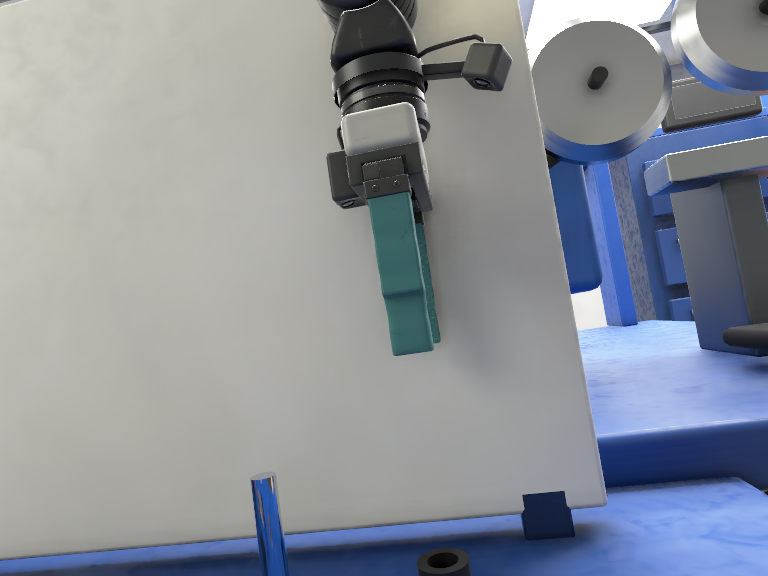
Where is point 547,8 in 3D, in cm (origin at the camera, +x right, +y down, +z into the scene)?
(123.1, -210.5, 373.1)

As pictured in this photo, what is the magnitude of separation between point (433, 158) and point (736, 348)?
29.65 inches

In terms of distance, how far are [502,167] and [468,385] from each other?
0.189m

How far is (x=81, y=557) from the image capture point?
0.516 meters

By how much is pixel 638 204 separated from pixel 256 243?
2.944m

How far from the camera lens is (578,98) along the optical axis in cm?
78.0

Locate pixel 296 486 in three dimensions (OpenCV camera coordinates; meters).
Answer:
(-0.078, 0.176, 0.439)

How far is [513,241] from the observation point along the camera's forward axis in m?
0.422

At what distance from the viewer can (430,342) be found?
0.967ft

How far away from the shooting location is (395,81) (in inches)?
13.27

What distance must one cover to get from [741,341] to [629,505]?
42.6 centimetres

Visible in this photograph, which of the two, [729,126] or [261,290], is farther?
[729,126]

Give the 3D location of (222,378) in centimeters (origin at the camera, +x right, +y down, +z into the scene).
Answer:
(-14.8, 8.3, 45.5)

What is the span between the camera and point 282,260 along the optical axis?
0.453 m

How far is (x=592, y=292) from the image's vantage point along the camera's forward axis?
5.087 m

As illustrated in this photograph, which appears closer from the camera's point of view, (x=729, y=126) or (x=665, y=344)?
(x=665, y=344)

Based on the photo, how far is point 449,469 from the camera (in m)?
0.420

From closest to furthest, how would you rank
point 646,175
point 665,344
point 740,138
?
1. point 646,175
2. point 665,344
3. point 740,138

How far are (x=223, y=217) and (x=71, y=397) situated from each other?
0.752 feet

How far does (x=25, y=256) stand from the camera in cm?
49.4

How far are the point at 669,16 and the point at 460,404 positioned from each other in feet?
16.402

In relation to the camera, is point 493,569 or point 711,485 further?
point 711,485

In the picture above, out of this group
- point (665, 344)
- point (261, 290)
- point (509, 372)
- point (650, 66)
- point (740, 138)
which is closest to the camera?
point (509, 372)
